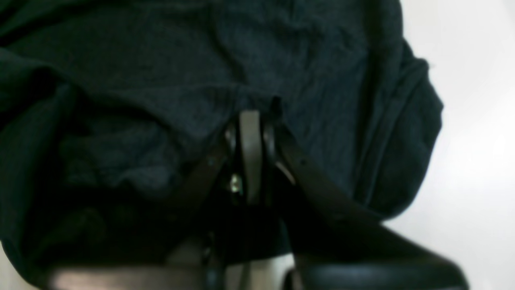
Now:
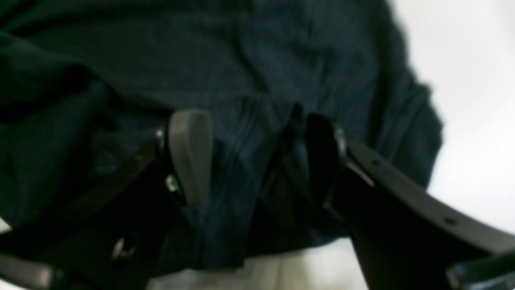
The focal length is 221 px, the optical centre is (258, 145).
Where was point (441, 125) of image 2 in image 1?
[440, 107]
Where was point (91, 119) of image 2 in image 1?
[56, 122]
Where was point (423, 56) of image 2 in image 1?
[415, 33]
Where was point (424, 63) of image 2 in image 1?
[417, 40]
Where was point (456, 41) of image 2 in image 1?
[451, 14]
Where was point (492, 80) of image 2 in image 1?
[494, 54]
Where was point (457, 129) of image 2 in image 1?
[456, 112]
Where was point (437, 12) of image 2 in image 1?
out of view
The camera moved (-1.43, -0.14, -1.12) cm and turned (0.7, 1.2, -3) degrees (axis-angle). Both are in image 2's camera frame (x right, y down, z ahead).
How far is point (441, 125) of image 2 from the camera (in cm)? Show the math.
Match in image 1: (440, 107)
Lens distortion: small
With the camera's turn undone = (440, 107) rotated by (-0.7, -1.2, 3) degrees = (434, 120)
Parallax in x = 434 - 441 = -7 px, too small to triangulate
Depth by eye: about 12.1 cm
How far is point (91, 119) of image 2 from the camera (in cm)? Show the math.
Match in image 1: (56, 122)
Lens distortion: small
With the camera's turn undone = (56, 122) rotated by (-0.7, -1.2, 3) degrees = (49, 113)
Parallax in x = 49 - 91 = -42 px
Pixels from centre = 49 - 258 = -209 px
Depth = (focal length * move right - pixels from centre * move ahead) / parallax = (221 * (-1.43) - (-209) * (-1.12)) / (-42) = (-316.03 - 234.08) / (-42) = -550.11 / (-42) = 13.1 cm
